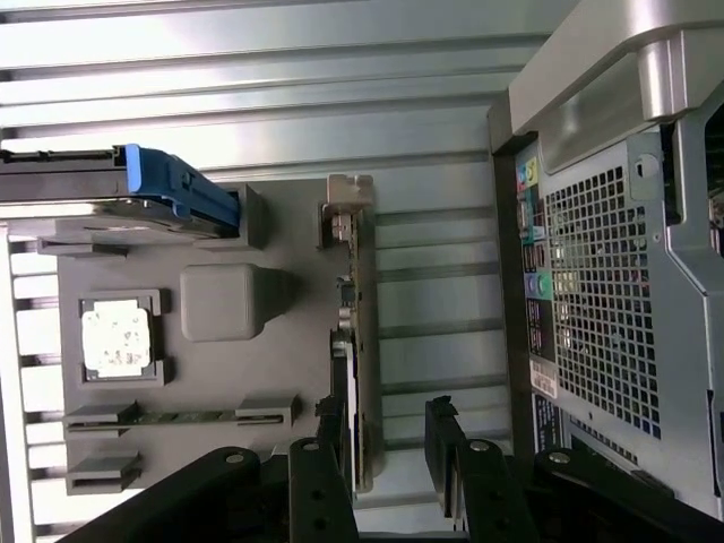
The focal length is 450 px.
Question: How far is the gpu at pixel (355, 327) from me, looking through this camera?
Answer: 23.1 cm.

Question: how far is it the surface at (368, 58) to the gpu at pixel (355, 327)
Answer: Somewhere around 19.6 cm.

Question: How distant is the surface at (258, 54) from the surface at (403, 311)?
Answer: Roughly 20.7 cm in a straight line.

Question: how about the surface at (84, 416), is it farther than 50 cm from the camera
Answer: No.

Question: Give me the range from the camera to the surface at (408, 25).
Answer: I'd say 31.0 cm.

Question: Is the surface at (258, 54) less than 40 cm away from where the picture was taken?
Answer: Yes.

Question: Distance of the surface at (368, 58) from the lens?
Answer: 31.0 cm or so.

